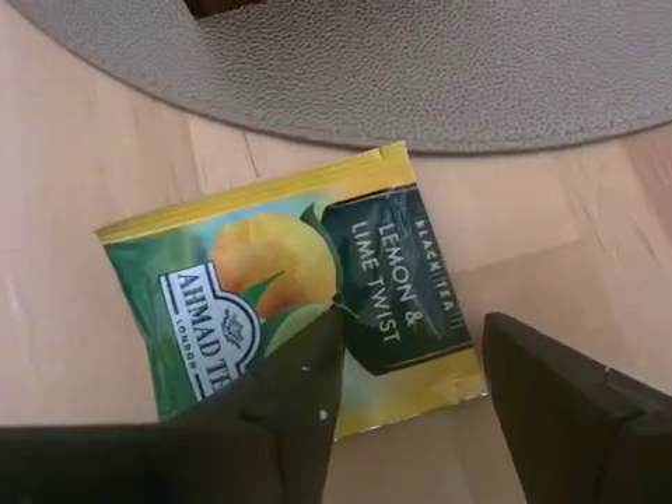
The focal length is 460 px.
Depth to the spot at column 538, row 143, please. (Unit: cm) Answer in JSON.
Answer: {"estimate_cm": 10.8}
Find the distance between the yellow-green lemon sachet located at column 303, row 308 and the camera. (Unit: cm) Answer in JSON.
Answer: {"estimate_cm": 10.3}
Do you think the spot at column 27, row 298 or the spot at column 605, row 403 is closer to the camera? Answer in JSON.
Answer: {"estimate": "spot at column 605, row 403"}
how far away is the spot at column 81, row 416 from the camera in this shot
(Unit: cm) Answer in JSON.
Answer: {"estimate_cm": 10.6}
What is the depth value of the spot at column 611, row 221? (Unit: cm) Answer in JSON.
Answer: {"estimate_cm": 10.4}
Give me the range from the camera to the spot at column 311, row 109. (Unit: cm) Answer in JSON.
Answer: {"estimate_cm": 11.4}
Distance from the spot at column 81, row 416 to the yellow-green lemon sachet located at column 303, row 308? (Unit: cm) Answer in JSON.
Answer: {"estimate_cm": 5.5}
